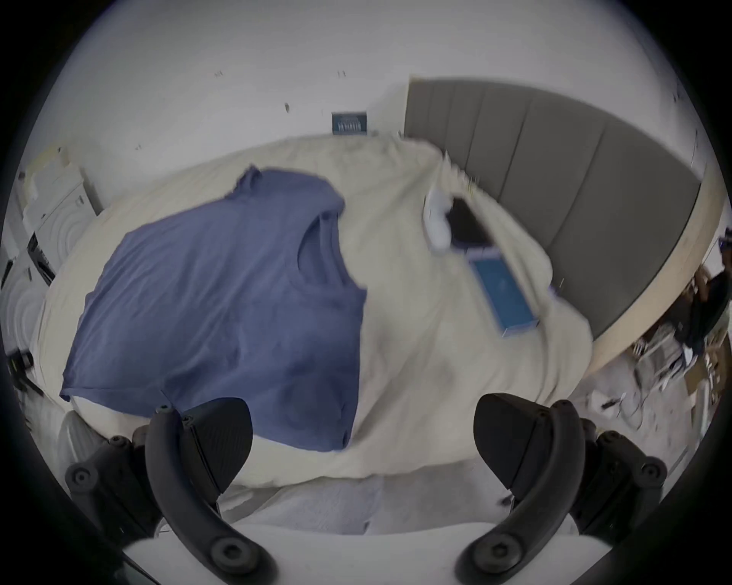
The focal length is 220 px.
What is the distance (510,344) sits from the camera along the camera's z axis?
233 millimetres

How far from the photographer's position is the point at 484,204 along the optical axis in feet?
1.240

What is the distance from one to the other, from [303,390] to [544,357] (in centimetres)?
29.7

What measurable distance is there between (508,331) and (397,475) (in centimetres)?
21.8

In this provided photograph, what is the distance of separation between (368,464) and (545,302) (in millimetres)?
312

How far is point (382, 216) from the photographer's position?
0.371 metres

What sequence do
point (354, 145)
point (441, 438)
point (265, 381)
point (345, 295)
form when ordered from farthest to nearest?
point (354, 145), point (345, 295), point (265, 381), point (441, 438)

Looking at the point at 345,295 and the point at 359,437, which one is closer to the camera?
the point at 359,437

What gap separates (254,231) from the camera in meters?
0.351

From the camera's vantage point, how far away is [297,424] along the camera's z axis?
0.179m

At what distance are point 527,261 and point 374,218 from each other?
270mm

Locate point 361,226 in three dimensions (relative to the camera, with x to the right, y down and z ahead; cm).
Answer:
(-0.7, -11.2, 35.5)

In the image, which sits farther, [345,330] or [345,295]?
[345,295]

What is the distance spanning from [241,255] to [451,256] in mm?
340

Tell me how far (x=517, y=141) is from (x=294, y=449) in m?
0.577

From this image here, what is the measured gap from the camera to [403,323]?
255mm

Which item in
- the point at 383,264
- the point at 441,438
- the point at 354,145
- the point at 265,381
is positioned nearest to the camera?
the point at 441,438

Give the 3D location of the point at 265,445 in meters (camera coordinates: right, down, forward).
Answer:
(-0.103, 0.156, 0.170)

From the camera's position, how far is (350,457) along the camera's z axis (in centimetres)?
17.1

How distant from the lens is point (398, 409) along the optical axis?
0.649 ft

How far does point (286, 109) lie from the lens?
76.4cm

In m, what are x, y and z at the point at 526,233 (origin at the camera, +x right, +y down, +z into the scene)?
(0.289, -0.108, 0.313)

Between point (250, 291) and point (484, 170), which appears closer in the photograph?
point (250, 291)
